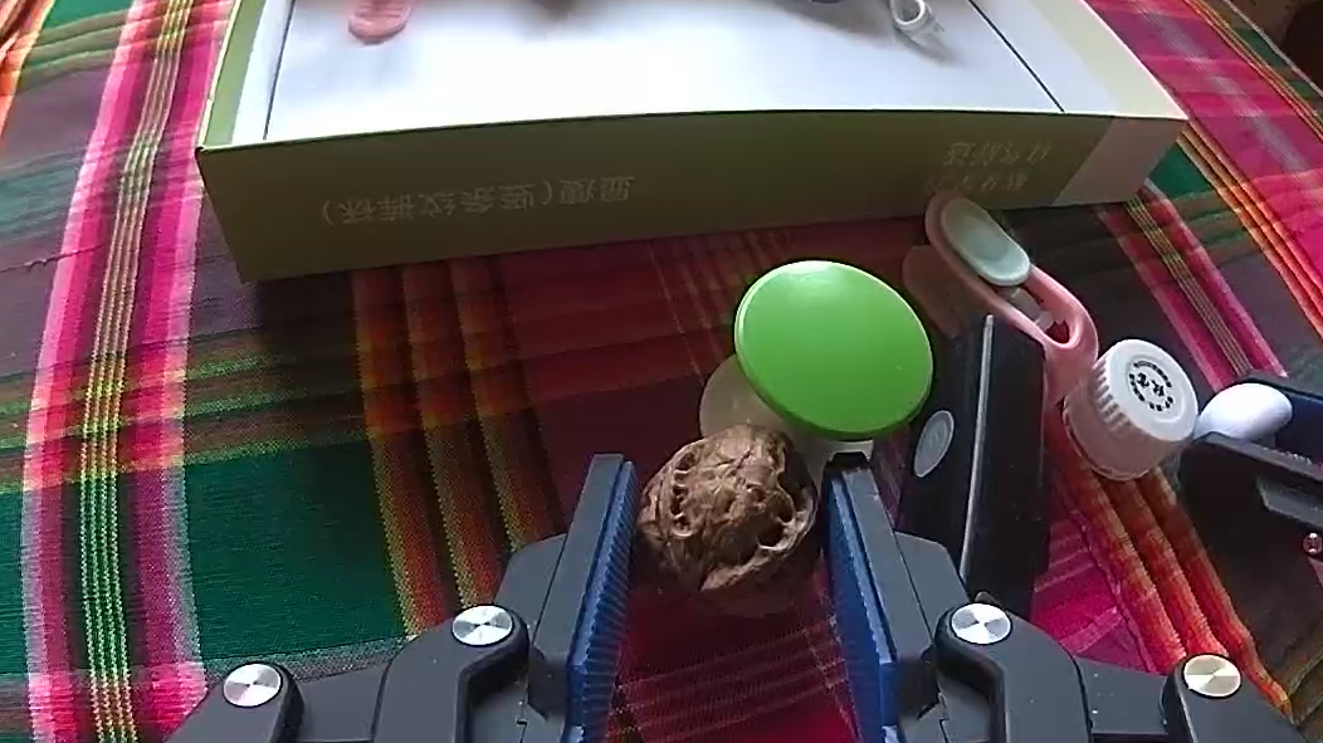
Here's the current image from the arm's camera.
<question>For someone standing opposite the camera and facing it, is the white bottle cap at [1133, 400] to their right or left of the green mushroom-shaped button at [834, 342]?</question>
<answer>left</answer>
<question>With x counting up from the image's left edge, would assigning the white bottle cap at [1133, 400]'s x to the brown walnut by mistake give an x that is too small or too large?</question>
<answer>too large</answer>
